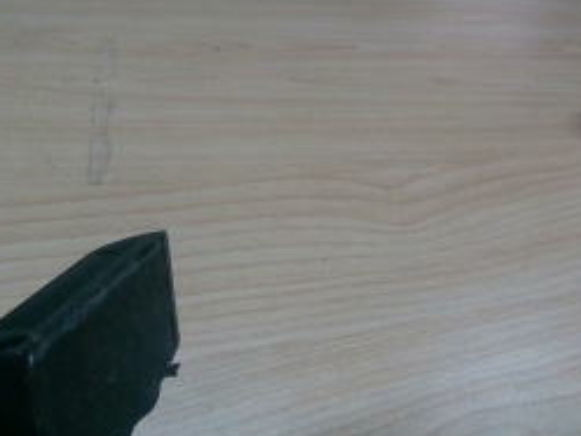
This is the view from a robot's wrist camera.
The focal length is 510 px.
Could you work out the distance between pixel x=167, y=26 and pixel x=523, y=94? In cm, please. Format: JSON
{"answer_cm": 24.1}

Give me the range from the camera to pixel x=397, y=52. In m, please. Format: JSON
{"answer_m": 0.358}

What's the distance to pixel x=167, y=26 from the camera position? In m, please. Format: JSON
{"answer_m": 0.360}

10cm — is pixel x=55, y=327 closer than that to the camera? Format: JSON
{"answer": true}

